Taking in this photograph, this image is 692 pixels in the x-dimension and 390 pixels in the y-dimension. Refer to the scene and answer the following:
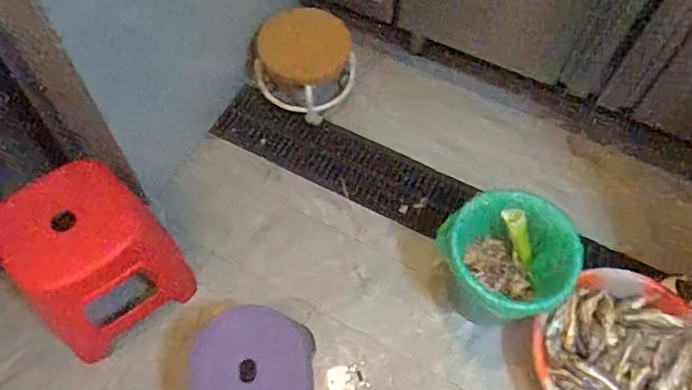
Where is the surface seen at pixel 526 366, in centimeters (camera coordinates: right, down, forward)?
(42.9, 40.8, 133.4)

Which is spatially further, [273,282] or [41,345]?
[273,282]

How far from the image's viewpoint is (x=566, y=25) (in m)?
1.713

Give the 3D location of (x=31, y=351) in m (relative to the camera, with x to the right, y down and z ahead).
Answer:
(-0.725, 0.360, 1.293)

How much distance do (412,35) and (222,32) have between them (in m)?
0.600

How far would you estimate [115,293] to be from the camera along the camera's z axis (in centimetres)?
129.7

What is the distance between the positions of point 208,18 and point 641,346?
4.283ft

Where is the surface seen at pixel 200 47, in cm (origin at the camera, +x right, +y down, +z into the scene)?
(-38.5, -39.1, 148.3)

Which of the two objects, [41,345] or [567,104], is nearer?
[41,345]

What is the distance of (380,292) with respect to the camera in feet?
5.002

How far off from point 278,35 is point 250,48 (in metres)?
0.091

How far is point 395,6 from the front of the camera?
168.3 centimetres

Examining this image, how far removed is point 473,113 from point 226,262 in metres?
0.952

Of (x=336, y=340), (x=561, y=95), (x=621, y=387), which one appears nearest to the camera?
(x=621, y=387)

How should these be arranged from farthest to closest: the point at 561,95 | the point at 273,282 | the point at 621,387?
the point at 561,95
the point at 273,282
the point at 621,387

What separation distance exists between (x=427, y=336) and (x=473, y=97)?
0.872m

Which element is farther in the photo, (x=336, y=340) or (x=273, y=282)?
(x=273, y=282)

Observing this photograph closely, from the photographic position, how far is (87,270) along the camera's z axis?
4.060 ft

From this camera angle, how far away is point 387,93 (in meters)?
1.831

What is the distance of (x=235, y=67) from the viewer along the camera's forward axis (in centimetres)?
158.3

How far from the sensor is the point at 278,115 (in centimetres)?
168.5

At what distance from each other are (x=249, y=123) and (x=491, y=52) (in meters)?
0.810

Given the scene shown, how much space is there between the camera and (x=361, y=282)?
155.3 centimetres
